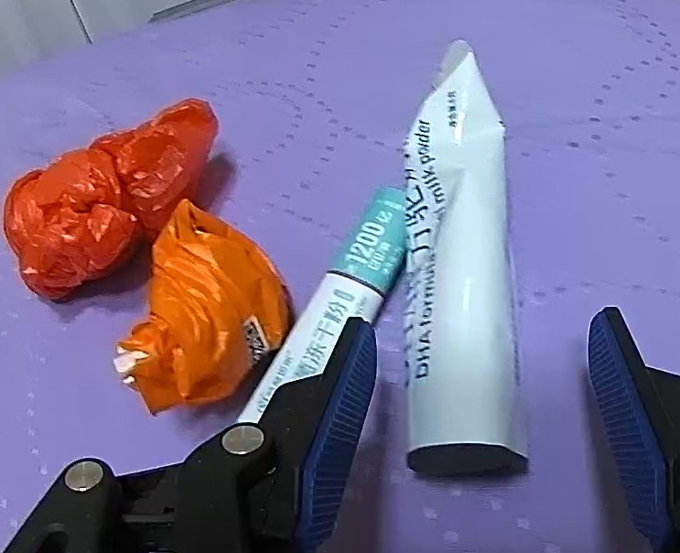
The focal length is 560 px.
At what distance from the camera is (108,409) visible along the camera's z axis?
0.17m

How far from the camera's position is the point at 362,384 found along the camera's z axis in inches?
4.53

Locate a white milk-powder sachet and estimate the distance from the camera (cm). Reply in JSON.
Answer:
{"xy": [465, 273], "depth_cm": 12.9}

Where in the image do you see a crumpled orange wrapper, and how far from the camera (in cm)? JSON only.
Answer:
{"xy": [209, 319], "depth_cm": 13.6}

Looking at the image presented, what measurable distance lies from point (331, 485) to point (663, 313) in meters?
0.10

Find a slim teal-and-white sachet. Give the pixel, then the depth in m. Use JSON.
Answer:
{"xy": [337, 300], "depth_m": 0.153}

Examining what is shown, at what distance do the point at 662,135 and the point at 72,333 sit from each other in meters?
0.23

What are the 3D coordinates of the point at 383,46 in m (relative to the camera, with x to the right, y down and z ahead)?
(0.017, -0.107, 0.247)

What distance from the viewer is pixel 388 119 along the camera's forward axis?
214mm

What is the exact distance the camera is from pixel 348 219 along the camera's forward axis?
0.19m

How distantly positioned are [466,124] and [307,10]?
0.18 meters

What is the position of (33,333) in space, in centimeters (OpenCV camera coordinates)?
(-12.3, 2.6, 20.0)

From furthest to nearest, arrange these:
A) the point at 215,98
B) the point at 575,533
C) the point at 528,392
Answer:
the point at 215,98 > the point at 528,392 > the point at 575,533

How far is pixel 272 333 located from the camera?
15.1 centimetres

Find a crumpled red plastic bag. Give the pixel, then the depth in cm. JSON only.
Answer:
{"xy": [108, 195], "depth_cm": 17.7}

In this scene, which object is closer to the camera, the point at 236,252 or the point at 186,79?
the point at 236,252

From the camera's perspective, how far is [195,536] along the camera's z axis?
68mm

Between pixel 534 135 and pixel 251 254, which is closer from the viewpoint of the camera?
pixel 251 254

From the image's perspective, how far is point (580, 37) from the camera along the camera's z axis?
0.22 meters

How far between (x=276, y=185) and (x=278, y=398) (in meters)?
0.12

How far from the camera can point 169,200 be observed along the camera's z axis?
0.628 feet
